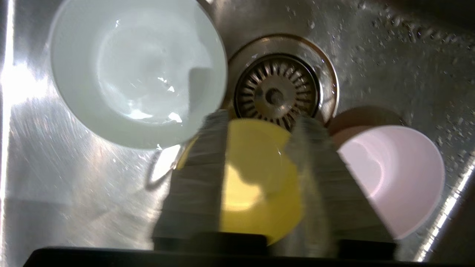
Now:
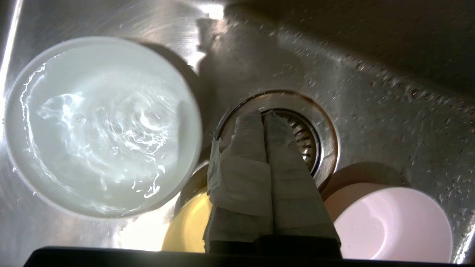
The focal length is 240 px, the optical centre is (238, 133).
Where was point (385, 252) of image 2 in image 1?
[381, 191]
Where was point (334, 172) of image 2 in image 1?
[333, 116]
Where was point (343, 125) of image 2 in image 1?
[342, 69]
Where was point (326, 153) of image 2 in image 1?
[325, 98]
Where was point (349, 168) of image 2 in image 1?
[348, 112]
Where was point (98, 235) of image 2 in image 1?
[116, 175]
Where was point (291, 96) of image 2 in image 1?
[290, 40]
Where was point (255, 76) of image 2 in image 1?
[253, 20]
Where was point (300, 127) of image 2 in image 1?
[299, 72]
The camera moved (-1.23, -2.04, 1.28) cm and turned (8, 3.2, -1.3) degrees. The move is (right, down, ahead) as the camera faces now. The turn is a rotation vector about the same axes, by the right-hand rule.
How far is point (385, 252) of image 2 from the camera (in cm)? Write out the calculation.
Match in image 1: (381, 191)
Lens distortion: small
Without the rotation = (381, 191) rotated by (-8, -3.2, 1.3) degrees = (368, 229)
Parallax in y = 229 - 252 = -23 px
Pixels from centre = 229 - 133 = 96 px
Depth = (focal length * move down - pixels from centre * move ahead) / parallax = (240 * (-2.04) - 96 * 1.28) / (-23) = (-489.6 - 122.88) / (-23) = -612.48 / (-23) = 26.6 cm
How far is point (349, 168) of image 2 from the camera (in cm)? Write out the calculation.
Match in image 1: (348, 112)
Lens distortion: small
Without the rotation = (348, 112) rotated by (-8, -3.2, 1.3) degrees = (332, 148)
Parallax in y = 148 - 168 = -20 px
Pixels from centre = 148 - 133 = 15 px
Depth = (focal length * move down - pixels from centre * move ahead) / parallax = (240 * (-2.04) - 15 * 1.28) / (-20) = (-489.6 - 19.2) / (-20) = -508.8 / (-20) = 25.4 cm
